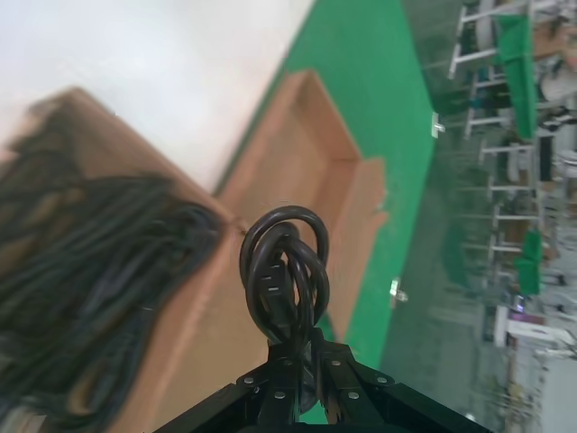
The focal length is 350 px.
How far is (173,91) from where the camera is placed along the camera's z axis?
1.160 feet

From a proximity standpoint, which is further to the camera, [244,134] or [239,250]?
[244,134]

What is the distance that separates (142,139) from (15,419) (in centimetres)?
21.0

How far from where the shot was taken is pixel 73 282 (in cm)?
25.8

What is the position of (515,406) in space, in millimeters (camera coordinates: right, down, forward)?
(2854, 2390, 4426)

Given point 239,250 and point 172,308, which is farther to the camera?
point 239,250

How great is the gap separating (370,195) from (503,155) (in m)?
4.940

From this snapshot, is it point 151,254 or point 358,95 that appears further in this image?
point 358,95

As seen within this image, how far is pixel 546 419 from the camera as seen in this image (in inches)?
171.75

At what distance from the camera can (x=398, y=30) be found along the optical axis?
0.791m

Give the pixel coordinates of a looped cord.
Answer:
(284, 275)

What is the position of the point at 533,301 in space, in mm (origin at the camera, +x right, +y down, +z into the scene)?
(3416, 1178, 4909)

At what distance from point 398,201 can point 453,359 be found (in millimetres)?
3624

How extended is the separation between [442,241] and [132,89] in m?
3.788

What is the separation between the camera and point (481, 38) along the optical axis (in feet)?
12.274

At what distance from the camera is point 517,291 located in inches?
190.03

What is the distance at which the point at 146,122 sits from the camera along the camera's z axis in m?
0.331

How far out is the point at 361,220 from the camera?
65.7 cm
